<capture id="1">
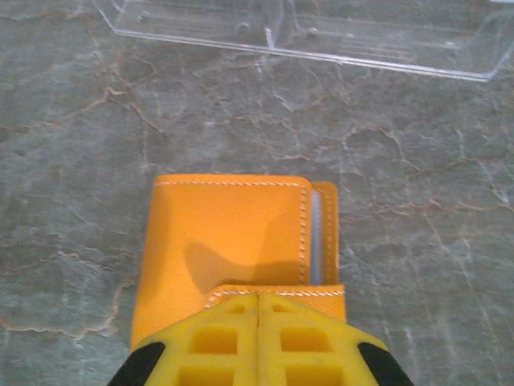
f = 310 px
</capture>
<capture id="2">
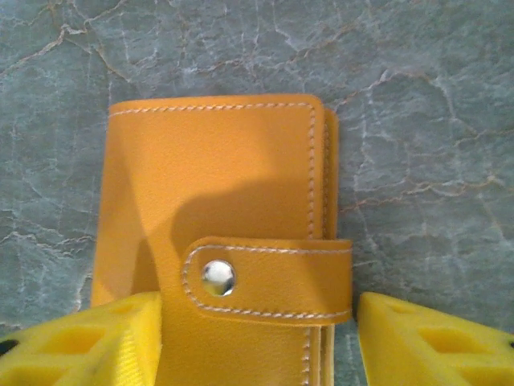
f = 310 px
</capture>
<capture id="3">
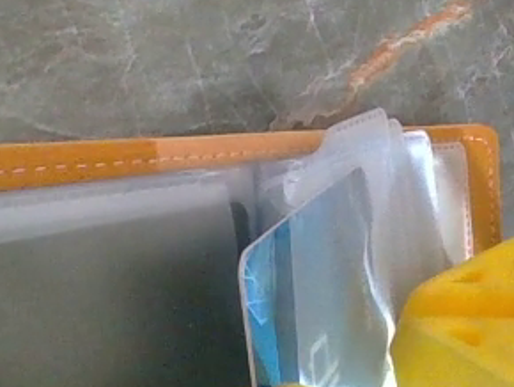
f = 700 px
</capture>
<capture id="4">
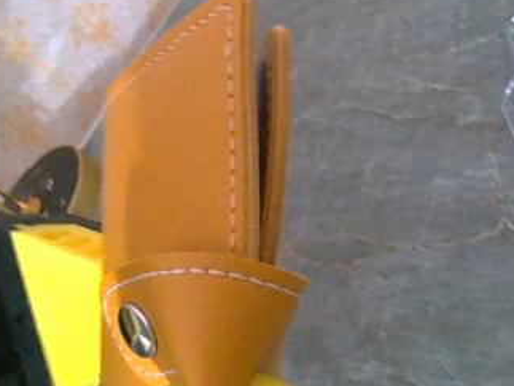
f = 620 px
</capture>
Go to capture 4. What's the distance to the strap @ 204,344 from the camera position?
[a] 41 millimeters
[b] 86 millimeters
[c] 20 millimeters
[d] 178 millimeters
[b]

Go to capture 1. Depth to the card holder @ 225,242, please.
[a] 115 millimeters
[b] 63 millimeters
[a]

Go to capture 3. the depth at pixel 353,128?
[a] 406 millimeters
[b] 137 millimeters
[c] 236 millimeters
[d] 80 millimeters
[b]

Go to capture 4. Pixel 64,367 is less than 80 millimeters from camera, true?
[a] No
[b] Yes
[a]

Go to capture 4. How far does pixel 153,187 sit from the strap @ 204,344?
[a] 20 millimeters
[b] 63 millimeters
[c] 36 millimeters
[c]

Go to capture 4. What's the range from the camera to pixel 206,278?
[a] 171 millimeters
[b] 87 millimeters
[b]

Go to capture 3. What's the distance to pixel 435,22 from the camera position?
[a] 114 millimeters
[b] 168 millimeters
[b]

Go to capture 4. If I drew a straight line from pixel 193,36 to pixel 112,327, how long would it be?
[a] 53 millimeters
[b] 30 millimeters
[a]

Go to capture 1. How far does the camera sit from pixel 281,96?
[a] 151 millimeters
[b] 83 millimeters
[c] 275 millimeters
[a]

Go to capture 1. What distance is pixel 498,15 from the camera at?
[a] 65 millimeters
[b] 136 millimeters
[b]

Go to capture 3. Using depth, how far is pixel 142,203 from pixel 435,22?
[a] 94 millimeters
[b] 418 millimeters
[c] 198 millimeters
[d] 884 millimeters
[a]

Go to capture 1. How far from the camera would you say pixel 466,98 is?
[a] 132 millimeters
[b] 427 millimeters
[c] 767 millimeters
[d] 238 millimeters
[a]

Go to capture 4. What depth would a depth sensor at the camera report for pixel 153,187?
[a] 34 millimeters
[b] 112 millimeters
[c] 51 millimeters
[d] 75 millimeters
[b]

